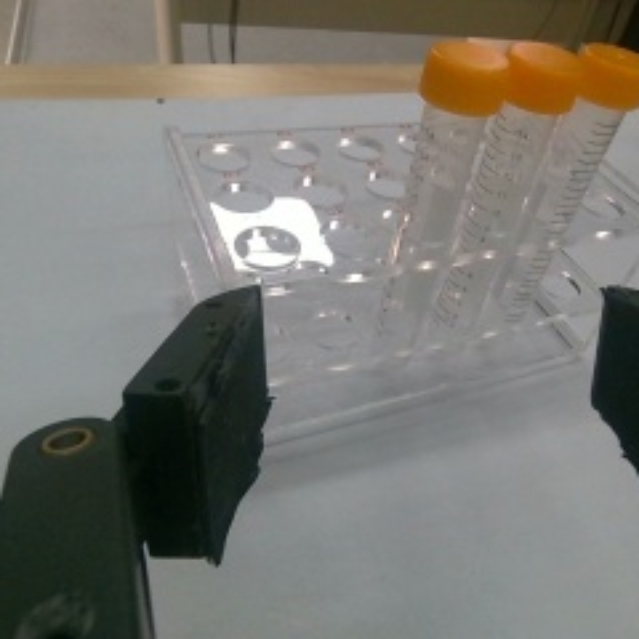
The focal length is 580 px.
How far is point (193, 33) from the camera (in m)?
1.41
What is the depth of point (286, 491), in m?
0.18
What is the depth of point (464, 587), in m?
0.17
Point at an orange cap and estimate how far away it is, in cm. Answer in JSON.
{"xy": [464, 75], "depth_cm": 13.3}
